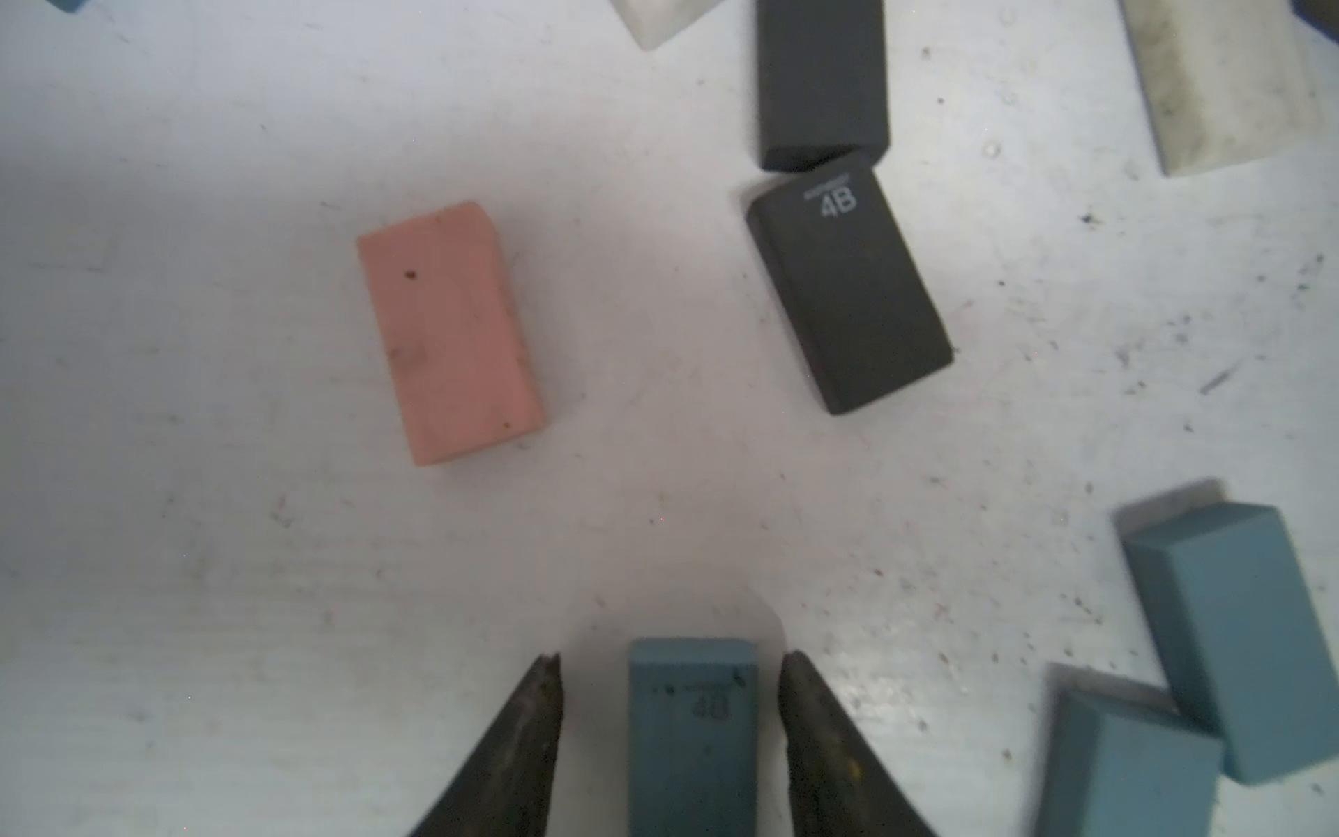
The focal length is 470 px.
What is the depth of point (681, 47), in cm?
10.0
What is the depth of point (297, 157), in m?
0.100
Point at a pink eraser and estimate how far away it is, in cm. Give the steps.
Position in the image: (467, 393)
Edge pixels: (421, 216), (481, 447)
Size in pixels = √((481 - 421)² + (447 - 216)²) = 239 px
Actual size ≈ 4.3 cm
Distance = focal length × actual size / size in pixels = 470 × 4.3 / 239 = 8.5 cm
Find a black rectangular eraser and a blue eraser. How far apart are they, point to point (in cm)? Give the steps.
Black rectangular eraser: pixel (853, 294), depth ≈ 9.1 cm
Blue eraser: pixel (690, 678), depth ≈ 8.6 cm
Offset in the image plane ≈ 7.4 cm
Depth offset = 9.1 - 8.6 = 0.5 cm
Straight-line distance = √(offset in the image plane² + depth offset²) = √(7.4² + 0.5²) = 7.4 cm
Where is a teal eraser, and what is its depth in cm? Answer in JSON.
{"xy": [1132, 768], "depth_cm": 8.6}
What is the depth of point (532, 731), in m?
0.075
